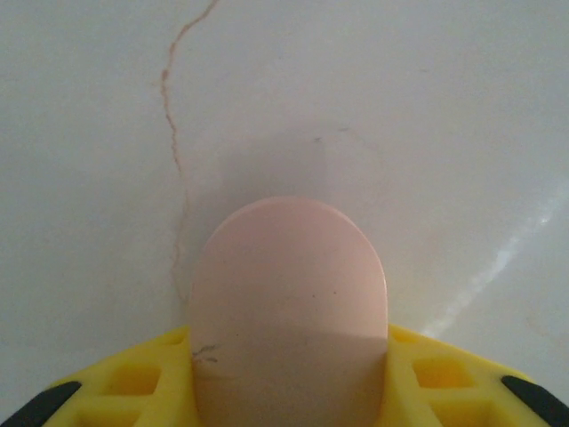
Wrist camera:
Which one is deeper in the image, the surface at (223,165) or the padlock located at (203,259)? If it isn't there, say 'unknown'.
unknown

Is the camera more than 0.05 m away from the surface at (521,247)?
yes

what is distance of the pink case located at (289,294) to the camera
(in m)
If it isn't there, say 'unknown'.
0.067

